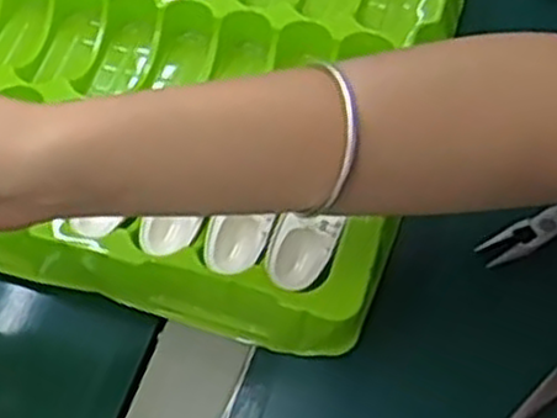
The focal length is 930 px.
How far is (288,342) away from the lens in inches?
15.65

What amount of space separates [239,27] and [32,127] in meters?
0.201

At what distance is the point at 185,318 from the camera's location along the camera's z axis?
1.340 ft

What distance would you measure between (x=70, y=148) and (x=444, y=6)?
23.4 centimetres

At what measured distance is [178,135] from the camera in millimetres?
315

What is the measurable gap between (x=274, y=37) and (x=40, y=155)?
0.666ft

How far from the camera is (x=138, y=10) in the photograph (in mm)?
491

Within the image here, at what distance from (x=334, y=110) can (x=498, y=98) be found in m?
0.057

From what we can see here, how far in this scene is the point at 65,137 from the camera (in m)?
0.302

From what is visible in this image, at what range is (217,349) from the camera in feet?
1.328

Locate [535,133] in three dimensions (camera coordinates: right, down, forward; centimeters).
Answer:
(9.0, -2.7, 33.9)

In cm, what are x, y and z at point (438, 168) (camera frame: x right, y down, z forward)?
(5.8, -1.5, 34.8)

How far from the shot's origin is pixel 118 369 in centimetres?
55.4

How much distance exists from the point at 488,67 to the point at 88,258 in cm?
18.2

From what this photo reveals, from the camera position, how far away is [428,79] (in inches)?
13.26

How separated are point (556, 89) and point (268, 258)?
0.138 m

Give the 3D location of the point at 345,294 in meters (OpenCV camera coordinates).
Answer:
(0.027, 0.035, 0.382)

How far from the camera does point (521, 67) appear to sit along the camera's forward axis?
1.120 feet
